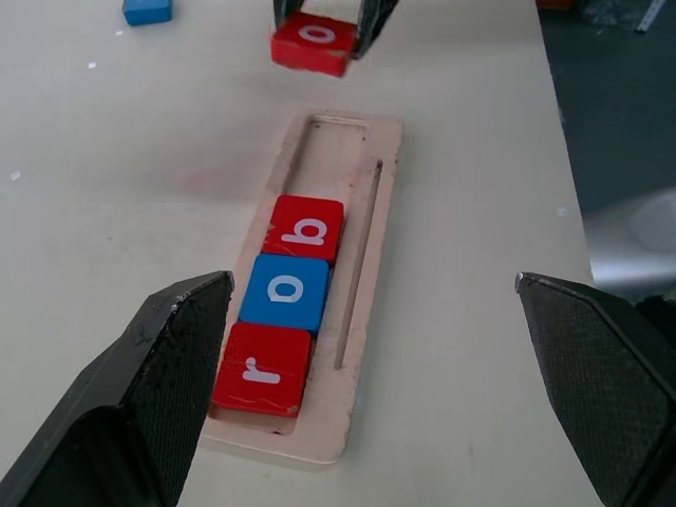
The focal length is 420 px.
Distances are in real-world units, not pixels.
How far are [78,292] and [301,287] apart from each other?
3.85 inches

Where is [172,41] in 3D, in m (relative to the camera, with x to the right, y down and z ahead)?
(-0.106, -0.139, 0.269)

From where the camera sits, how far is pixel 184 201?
20.3cm

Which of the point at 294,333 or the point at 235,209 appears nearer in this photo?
the point at 294,333

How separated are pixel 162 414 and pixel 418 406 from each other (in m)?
0.105

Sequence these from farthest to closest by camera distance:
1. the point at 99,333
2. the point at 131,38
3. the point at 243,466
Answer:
the point at 131,38 → the point at 99,333 → the point at 243,466

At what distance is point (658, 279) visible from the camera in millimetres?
333

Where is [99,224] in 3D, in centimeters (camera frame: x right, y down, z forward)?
(-11.2, -1.5, 19.6)

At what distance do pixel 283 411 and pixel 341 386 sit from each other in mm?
23

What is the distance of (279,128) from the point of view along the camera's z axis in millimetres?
225

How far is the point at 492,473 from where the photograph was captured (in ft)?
0.453

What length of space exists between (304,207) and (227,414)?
0.090 meters

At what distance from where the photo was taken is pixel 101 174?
0.697ft

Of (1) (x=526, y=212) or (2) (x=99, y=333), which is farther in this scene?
(1) (x=526, y=212)

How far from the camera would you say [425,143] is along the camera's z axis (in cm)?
21.7

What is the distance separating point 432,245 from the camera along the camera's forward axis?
18.5cm

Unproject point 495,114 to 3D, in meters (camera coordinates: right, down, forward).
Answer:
(0.088, -0.078, 0.228)

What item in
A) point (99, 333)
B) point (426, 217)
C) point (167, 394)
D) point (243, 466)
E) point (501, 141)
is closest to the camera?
point (167, 394)

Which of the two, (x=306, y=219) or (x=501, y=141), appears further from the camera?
(x=501, y=141)

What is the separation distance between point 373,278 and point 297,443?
0.069 m

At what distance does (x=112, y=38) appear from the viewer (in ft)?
0.888

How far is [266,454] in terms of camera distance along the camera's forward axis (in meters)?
0.142

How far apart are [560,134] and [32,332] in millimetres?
267
